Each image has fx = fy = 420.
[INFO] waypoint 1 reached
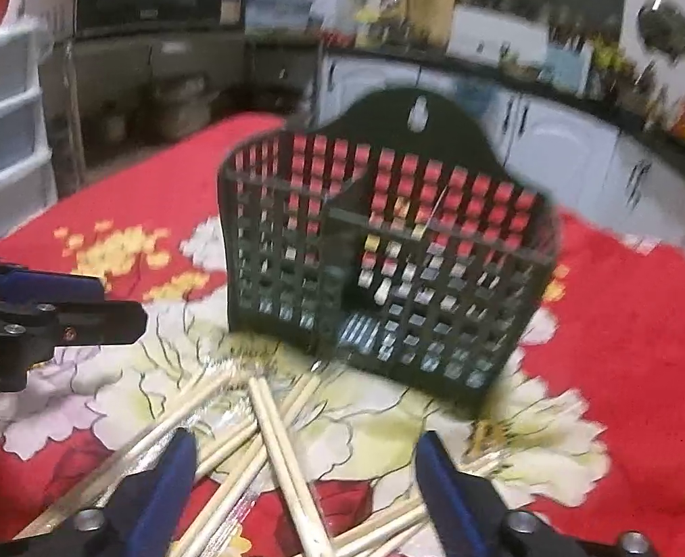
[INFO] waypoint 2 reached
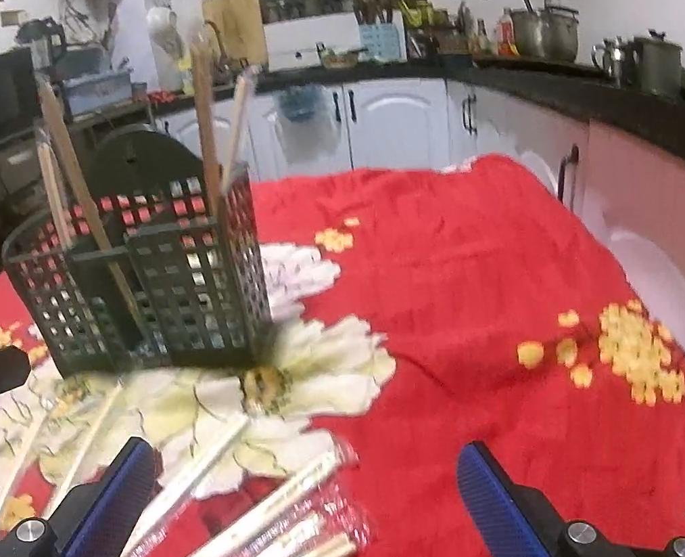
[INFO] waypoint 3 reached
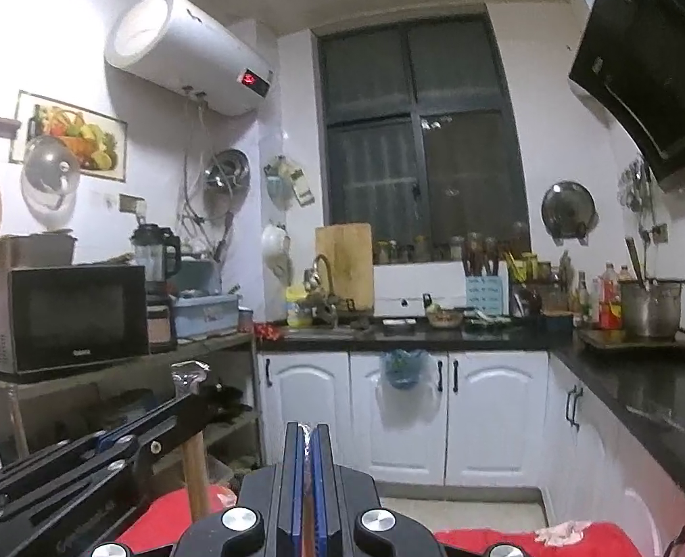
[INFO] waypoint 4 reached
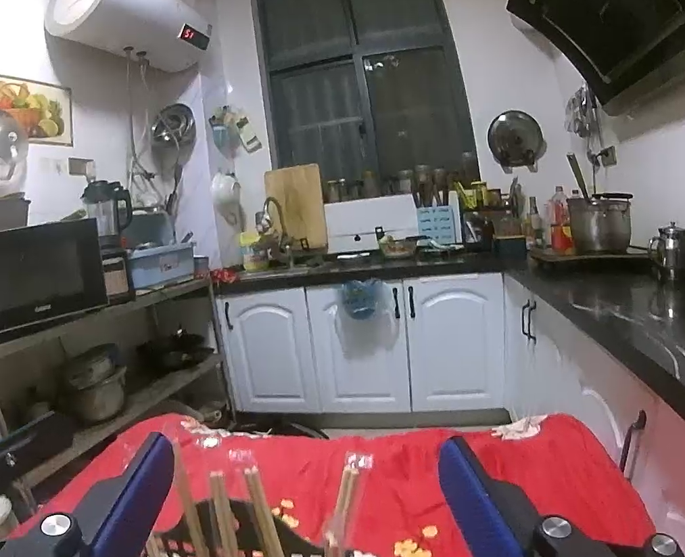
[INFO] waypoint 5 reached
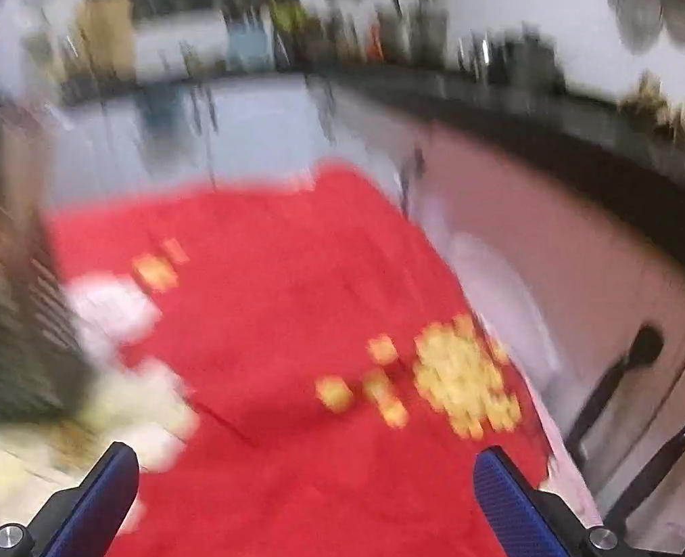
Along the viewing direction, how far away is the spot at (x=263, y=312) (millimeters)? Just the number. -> 292
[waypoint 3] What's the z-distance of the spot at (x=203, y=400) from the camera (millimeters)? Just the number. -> 181
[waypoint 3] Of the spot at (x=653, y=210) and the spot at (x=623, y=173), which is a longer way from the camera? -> spot at (x=623, y=173)
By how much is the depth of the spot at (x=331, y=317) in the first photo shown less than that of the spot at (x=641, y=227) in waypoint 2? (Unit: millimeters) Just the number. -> 87
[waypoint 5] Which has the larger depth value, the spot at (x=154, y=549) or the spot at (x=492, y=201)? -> spot at (x=492, y=201)
